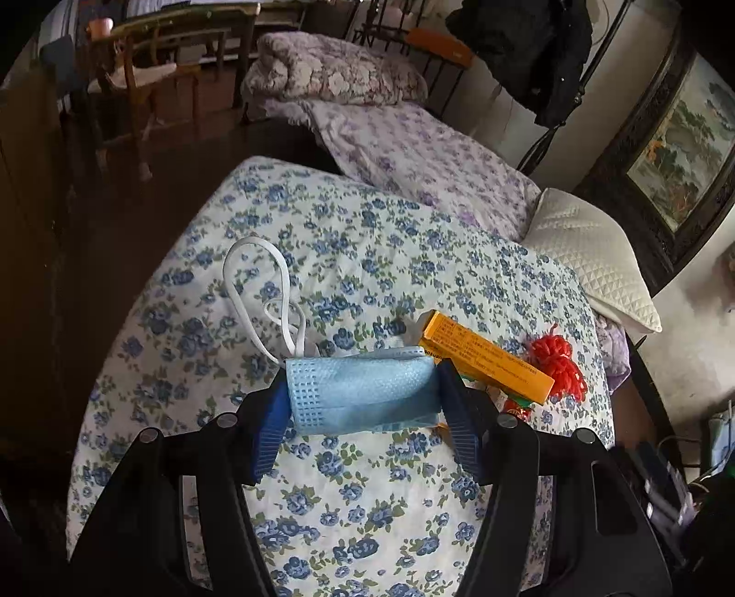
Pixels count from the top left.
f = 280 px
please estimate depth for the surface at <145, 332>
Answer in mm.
148
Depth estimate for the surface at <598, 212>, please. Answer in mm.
715
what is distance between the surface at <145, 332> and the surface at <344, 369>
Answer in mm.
150
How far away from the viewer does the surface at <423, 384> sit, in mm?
105
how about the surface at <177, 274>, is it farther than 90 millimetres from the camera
yes
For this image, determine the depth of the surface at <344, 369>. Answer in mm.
100
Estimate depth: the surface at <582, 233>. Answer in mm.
594
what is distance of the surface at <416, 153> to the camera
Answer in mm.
855
